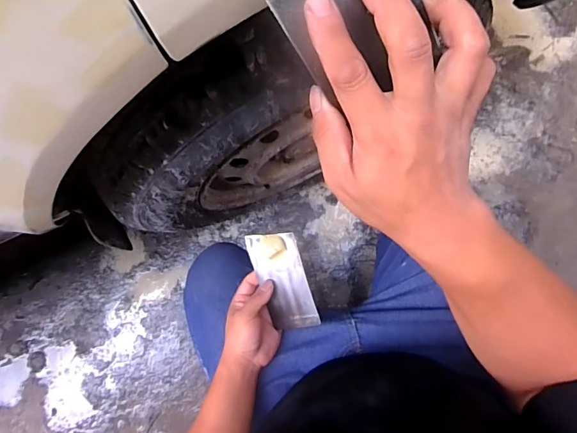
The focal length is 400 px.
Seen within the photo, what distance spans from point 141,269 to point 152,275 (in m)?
0.031

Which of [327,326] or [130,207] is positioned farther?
[327,326]

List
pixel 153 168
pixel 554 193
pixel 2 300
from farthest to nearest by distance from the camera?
pixel 2 300, pixel 554 193, pixel 153 168

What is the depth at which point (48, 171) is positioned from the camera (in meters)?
0.316

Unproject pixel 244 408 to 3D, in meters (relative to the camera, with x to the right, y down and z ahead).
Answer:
(-0.055, 0.239, 0.505)

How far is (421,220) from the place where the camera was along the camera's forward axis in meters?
0.242

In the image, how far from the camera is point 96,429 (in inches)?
37.09

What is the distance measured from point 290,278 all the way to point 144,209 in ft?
0.681

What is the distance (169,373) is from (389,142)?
0.884 metres

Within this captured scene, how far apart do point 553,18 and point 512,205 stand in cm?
44.9

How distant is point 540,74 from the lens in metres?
0.918

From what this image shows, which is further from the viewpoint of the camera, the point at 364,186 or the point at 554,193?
the point at 554,193

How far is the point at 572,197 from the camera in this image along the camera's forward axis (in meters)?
0.886

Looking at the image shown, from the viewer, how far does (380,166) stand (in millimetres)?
226

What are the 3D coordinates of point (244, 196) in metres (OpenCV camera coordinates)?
(-0.084, -0.038, 0.764)

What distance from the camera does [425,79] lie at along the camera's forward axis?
8.14 inches

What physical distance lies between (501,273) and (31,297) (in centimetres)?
106.4

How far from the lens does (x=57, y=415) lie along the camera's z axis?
943mm

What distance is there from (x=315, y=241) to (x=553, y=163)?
55.2 cm

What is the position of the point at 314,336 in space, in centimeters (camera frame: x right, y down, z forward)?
(3.6, 16.7, 56.2)

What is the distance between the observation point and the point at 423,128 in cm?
21.9

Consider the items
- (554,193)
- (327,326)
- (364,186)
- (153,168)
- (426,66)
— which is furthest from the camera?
(554,193)

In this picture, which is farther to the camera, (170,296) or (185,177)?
(170,296)
